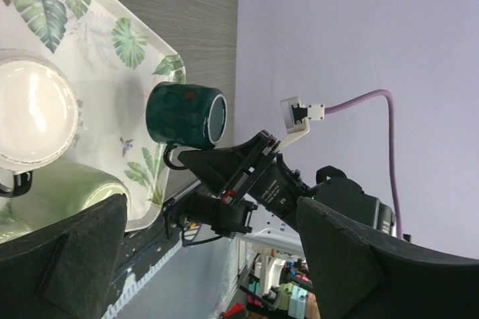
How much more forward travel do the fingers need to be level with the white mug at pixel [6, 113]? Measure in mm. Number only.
61

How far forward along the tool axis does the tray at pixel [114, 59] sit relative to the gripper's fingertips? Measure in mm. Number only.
271

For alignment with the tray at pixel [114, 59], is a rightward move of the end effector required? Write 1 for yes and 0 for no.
0

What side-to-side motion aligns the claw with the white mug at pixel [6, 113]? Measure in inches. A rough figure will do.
left: 5

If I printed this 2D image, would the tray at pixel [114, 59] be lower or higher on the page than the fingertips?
higher

